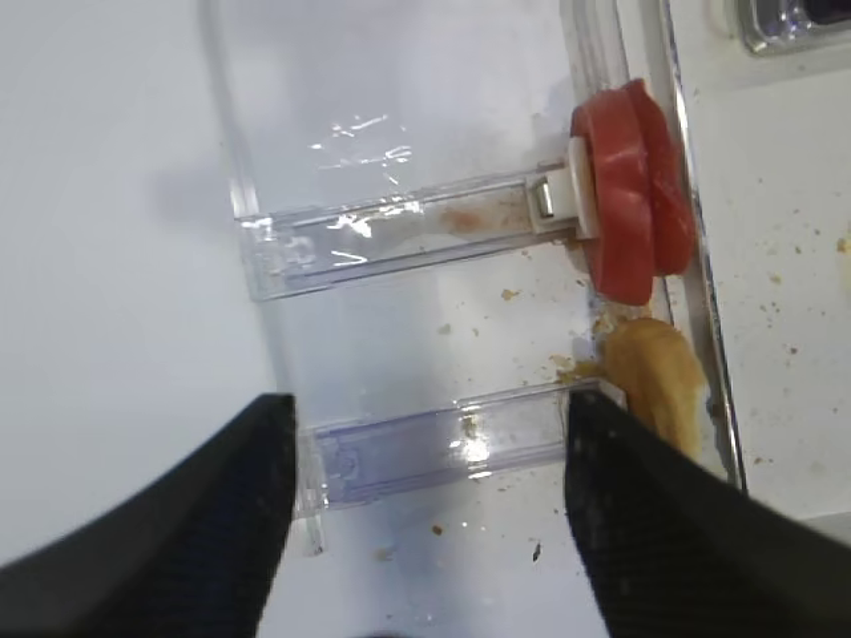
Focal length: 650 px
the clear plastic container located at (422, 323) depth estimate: 0.31 m
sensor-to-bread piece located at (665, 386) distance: 0.23 m
